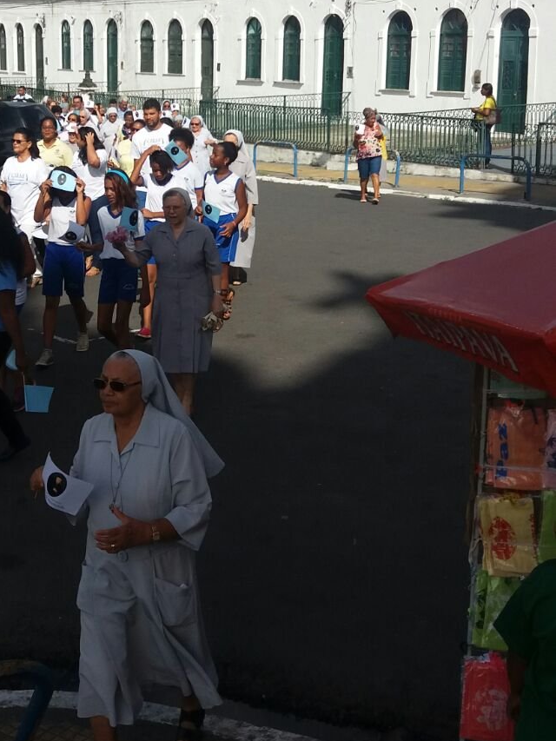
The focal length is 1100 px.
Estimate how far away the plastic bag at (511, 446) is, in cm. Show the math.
Edge pixels: (515, 402), (516, 491)
True size ≈ 28.4 cm
Size in the image = √((516 − 515)² + (491 − 402)²) = 89 px
Distance from the camera = focal length × true size ÷ size in the image = 1100 × 28.4 ÷ 89 = 351.0 cm
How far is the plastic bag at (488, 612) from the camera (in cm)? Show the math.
Edge pixels: (499, 576), (482, 650)
True size ≈ 24.0 cm
Size in the image = √((499 − 482)² + (650 − 576)²) = 76 px
Distance from the camera = focal length × true size ÷ size in the image = 1100 × 24.0 ÷ 76 = 347.4 cm
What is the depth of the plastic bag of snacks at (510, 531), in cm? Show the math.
Edge pixels: (507, 494), (507, 577)
True size ≈ 26.1 cm
Size in the image = 577 − 494 = 83 px
Distance from the camera = focal length × true size ÷ size in the image = 1100 × 26.1 ÷ 83 = 345.9 cm
